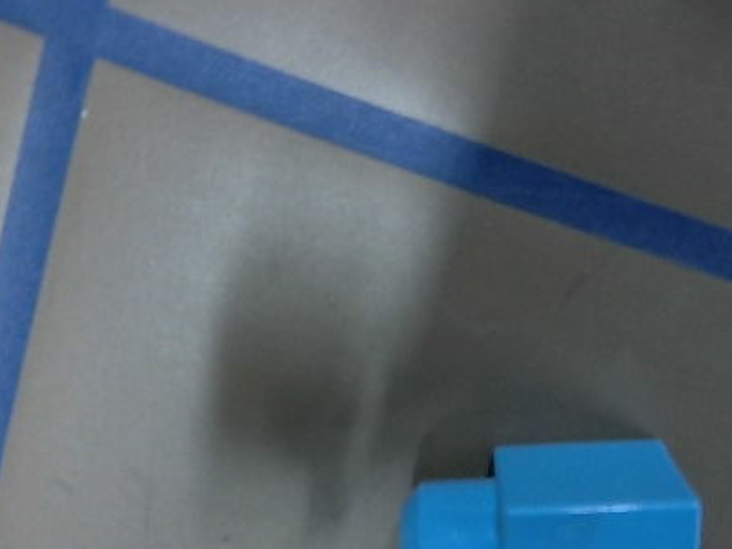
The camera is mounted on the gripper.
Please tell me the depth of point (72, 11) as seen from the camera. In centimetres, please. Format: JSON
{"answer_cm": 17}
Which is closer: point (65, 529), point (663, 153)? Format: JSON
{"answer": "point (663, 153)"}
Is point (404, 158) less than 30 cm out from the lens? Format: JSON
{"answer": true}
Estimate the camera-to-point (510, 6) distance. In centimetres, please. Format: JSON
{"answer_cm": 16}
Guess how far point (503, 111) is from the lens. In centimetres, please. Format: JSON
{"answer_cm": 17}
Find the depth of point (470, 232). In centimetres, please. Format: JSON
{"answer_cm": 17}
